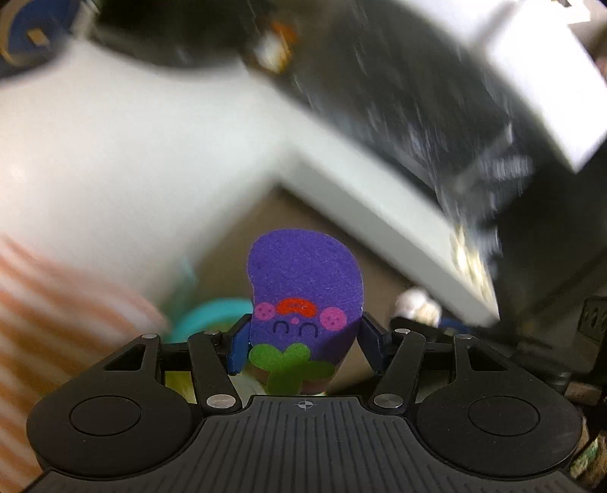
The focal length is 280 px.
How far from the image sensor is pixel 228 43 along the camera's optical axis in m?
0.358

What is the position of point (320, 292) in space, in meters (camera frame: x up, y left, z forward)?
(-0.020, -0.008, 0.129)

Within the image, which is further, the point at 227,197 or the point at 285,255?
the point at 227,197

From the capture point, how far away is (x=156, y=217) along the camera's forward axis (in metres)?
0.183

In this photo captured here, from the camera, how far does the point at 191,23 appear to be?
284 millimetres

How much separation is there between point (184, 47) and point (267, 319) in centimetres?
41.1

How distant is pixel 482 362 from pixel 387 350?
0.128 feet

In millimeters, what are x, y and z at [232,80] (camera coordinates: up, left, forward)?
(297, 127, 425)

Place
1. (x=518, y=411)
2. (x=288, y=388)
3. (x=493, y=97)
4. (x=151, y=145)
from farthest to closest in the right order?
(x=493, y=97) → (x=151, y=145) → (x=288, y=388) → (x=518, y=411)

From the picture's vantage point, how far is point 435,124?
393 millimetres

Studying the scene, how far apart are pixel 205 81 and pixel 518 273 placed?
63.3 cm

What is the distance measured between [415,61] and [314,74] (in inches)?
6.80

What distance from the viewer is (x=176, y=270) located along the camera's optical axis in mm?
180

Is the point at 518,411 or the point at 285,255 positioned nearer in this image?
the point at 518,411

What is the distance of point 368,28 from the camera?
0.341 m

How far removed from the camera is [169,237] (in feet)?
0.592

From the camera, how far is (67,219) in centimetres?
14.1

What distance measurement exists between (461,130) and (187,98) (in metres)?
0.418

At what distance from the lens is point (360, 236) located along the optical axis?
1.288 ft

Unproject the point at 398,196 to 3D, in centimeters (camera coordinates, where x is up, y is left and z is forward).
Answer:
(8.4, -15.3, 43.4)

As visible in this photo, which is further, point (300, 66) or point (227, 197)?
point (300, 66)

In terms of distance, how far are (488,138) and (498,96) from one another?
0.257ft

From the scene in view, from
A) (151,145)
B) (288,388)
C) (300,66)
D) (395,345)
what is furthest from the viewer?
(300,66)
